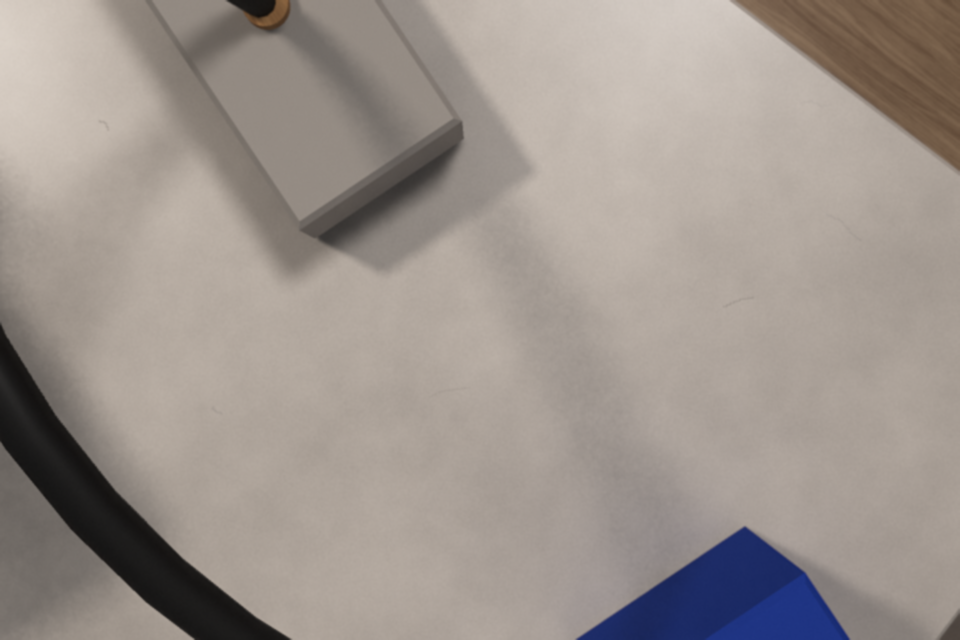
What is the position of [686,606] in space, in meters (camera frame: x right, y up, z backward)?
(0.065, -0.090, -0.366)

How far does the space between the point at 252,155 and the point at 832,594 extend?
0.247 m

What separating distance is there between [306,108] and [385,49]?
3.1cm

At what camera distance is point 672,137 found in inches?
16.05

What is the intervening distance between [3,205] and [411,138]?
0.495 ft

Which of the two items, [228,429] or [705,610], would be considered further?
[228,429]

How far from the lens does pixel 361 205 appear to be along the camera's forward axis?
0.402 metres

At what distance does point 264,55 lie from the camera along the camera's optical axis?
36.8cm

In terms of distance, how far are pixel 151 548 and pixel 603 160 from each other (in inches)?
9.65

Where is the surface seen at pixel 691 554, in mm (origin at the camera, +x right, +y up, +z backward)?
(74, -82, -407)

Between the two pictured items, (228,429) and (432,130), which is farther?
(228,429)

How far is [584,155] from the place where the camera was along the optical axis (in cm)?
40.8

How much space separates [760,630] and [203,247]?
22.3 centimetres

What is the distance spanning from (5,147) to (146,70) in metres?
0.056

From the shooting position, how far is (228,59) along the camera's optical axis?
368 millimetres

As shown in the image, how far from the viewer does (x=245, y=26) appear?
36.8 cm

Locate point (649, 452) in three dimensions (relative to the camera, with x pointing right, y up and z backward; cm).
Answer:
(5.9, -4.6, -40.7)

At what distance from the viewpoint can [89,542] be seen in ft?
0.664

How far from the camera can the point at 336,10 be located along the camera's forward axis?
0.368 m

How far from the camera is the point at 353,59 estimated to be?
1.207ft
